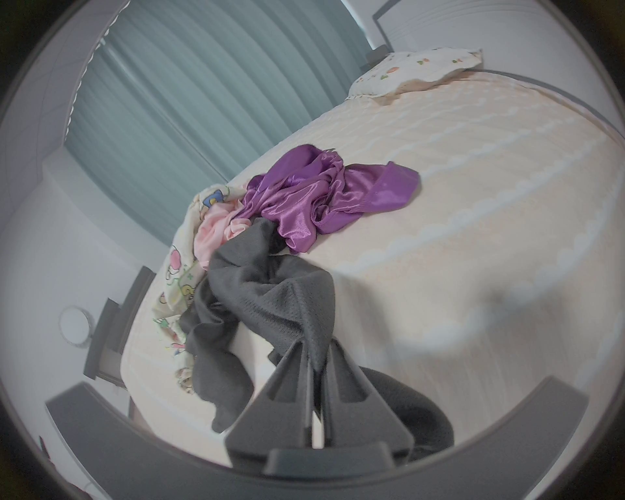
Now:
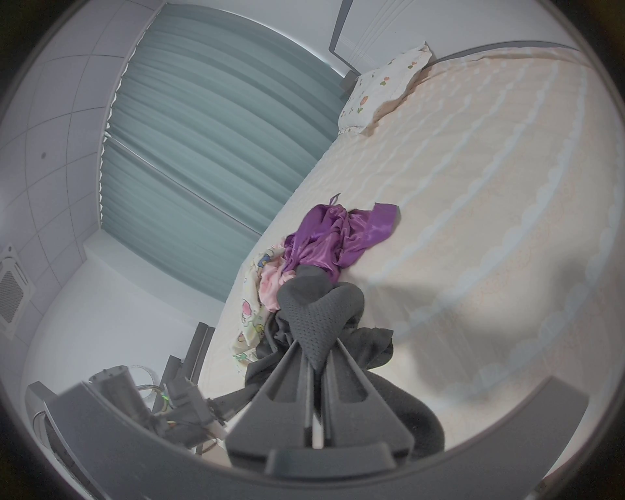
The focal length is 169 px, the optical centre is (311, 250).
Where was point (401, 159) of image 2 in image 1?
[426, 131]
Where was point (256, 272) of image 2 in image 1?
[199, 212]
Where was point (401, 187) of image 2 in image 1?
[425, 156]
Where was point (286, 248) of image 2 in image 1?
[248, 190]
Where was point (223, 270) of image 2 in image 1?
[179, 214]
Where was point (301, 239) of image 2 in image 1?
[272, 181]
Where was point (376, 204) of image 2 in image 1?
[391, 163]
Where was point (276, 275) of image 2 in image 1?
[224, 221]
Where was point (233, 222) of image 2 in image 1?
[202, 162]
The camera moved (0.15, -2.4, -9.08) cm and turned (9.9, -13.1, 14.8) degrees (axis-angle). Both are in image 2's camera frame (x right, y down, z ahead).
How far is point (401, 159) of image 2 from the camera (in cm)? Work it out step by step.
In image 1: (426, 131)
Lens distortion: too large to triangulate
Estimated depth: about 28.8 cm
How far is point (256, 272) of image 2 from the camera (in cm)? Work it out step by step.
In image 1: (199, 212)
Lens distortion: too large to triangulate
Estimated depth: about 33.7 cm
